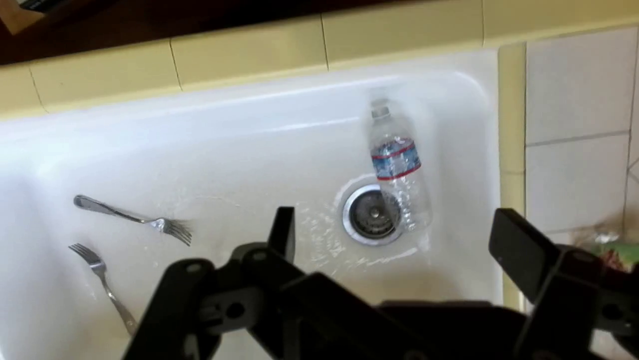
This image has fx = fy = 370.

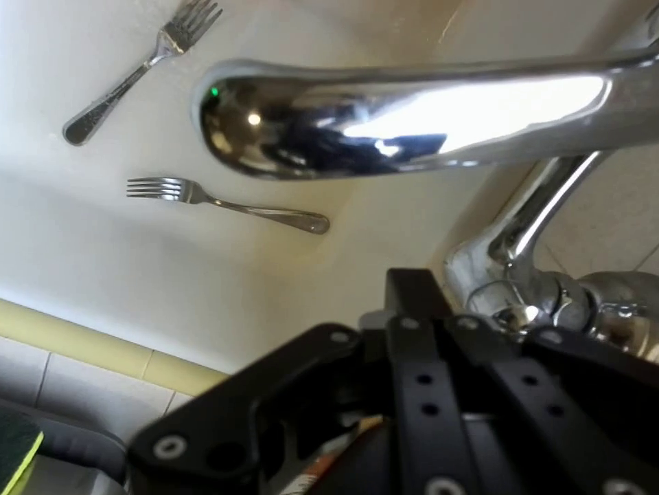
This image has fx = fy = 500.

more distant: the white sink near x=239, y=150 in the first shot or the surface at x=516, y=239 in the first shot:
white sink near x=239, y=150 in the first shot
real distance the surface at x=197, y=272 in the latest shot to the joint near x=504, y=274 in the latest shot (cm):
37.9
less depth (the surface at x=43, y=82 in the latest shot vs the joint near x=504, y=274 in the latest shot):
joint near x=504, y=274 in the latest shot
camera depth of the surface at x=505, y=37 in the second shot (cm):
40.1
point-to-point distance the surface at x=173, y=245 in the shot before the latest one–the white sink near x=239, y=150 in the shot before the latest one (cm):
21.2
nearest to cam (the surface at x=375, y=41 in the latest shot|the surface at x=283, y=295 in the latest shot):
surface at x=375, y=41 in the latest shot
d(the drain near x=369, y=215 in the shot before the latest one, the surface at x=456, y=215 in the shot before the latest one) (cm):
13.6
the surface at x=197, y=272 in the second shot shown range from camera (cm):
52.3
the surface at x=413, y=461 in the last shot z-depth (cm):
7.4
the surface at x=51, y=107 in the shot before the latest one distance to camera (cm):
39.8
